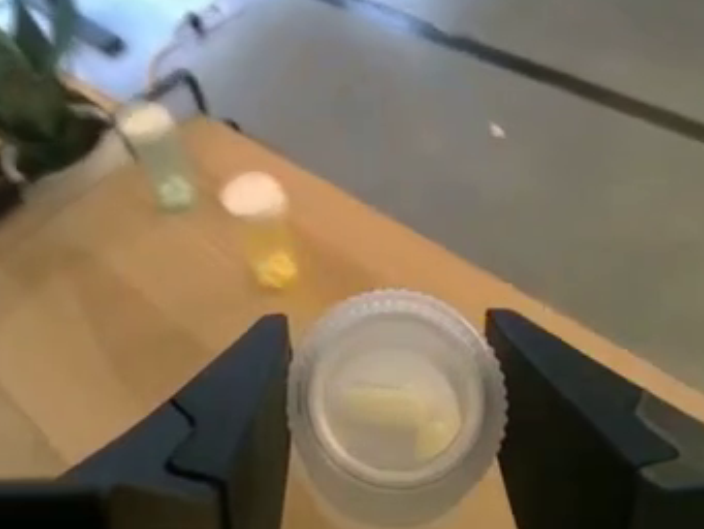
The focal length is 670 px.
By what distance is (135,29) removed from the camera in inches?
92.08

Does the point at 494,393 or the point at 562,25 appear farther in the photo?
the point at 562,25

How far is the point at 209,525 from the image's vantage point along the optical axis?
0.194 feet

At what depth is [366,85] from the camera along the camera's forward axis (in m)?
2.00

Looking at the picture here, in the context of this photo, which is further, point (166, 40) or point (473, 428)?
point (166, 40)

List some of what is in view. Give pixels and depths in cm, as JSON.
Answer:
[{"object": "white medicine bottle", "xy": [399, 401], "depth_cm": 9.7}]

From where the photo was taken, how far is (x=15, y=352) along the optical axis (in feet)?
1.10

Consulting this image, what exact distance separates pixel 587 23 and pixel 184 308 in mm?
2073

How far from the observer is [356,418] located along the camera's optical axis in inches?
3.79

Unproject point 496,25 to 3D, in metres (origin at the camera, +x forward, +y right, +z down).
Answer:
(2.119, 0.462, -0.765)

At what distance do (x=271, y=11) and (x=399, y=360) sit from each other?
241.6 cm

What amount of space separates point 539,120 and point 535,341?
1.85 metres

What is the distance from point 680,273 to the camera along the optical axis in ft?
4.90

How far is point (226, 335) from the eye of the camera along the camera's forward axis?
0.32m

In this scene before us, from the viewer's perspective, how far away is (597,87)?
1888 millimetres

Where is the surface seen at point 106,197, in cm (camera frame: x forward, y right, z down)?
(39.0, -14.6, -4.0)

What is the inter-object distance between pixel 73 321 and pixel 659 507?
33.0 cm

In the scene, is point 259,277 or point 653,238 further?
point 653,238
